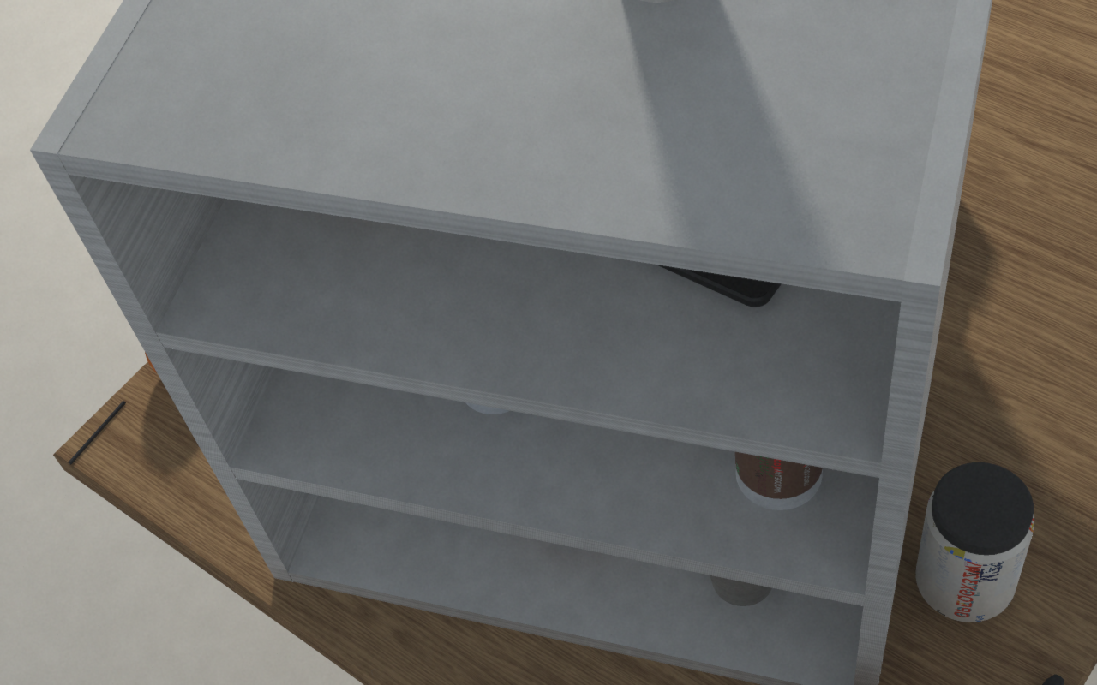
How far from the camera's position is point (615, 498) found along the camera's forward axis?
1013mm

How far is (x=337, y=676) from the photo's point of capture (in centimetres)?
198.2

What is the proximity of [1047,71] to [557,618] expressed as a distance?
2.342ft

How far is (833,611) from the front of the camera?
3.681 ft

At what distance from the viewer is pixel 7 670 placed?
204.2 centimetres

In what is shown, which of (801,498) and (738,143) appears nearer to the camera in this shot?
(738,143)

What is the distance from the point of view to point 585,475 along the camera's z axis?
3.367ft

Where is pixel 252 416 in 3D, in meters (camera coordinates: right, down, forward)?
(-0.211, 0.053, 1.085)

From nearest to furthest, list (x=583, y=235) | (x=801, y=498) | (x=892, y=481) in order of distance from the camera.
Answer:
(x=583, y=235) → (x=892, y=481) → (x=801, y=498)

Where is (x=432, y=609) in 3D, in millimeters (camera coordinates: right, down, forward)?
(-89, 206, 1172)

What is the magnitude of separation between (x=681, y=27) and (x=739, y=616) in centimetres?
49.7

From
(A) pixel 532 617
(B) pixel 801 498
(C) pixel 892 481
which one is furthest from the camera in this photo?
(A) pixel 532 617

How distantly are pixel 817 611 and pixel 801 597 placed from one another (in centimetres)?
1.6

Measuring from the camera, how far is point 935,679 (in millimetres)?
1100

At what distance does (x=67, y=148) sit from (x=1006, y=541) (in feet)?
2.135

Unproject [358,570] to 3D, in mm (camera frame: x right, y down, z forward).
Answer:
(-148, 178, 1187)

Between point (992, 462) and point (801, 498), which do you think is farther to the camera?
point (992, 462)

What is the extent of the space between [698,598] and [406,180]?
50.1cm

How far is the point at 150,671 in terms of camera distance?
2017 mm

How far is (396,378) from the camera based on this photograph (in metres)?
0.896

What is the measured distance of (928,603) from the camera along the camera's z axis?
1.127m

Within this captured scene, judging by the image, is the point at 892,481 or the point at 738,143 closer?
the point at 738,143

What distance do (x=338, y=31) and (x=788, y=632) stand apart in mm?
558
